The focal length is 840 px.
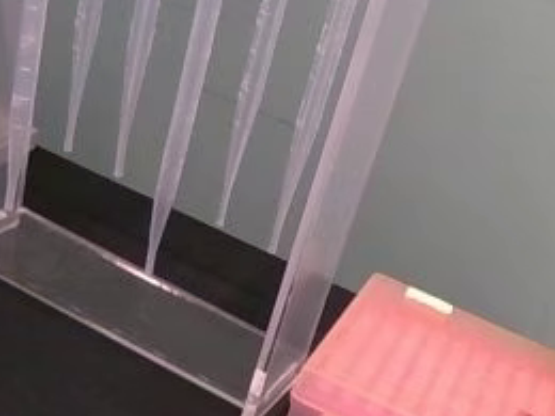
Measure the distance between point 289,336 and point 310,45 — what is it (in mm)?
435

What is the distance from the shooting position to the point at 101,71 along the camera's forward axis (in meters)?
0.798

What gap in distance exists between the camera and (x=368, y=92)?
26.9 cm

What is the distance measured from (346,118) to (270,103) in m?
0.490

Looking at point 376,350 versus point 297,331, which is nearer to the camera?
point 376,350

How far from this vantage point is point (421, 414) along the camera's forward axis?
0.868ft

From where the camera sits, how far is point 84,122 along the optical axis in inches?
32.47

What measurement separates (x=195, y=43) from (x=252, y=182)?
48.7cm

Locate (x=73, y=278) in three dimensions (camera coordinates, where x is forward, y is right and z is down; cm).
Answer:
(36.6, -8.6, 3.1)

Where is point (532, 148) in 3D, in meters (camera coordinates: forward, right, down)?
(0.656, 0.203, -0.047)

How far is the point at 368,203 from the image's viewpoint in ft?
2.421

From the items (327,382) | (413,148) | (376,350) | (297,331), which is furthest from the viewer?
(413,148)

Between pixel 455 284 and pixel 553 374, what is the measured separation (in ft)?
1.406

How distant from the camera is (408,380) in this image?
28.0 cm

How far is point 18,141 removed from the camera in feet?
1.153

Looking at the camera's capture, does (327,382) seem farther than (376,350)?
No

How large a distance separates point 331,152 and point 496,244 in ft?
1.520

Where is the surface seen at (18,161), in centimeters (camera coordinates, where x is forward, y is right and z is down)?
(35.7, -10.5, -1.9)

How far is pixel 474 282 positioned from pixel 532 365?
42.2cm

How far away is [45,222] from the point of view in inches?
15.21

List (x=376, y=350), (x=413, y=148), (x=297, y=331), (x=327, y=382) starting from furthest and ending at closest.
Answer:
(x=413, y=148)
(x=297, y=331)
(x=376, y=350)
(x=327, y=382)

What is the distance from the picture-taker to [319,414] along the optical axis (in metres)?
0.271
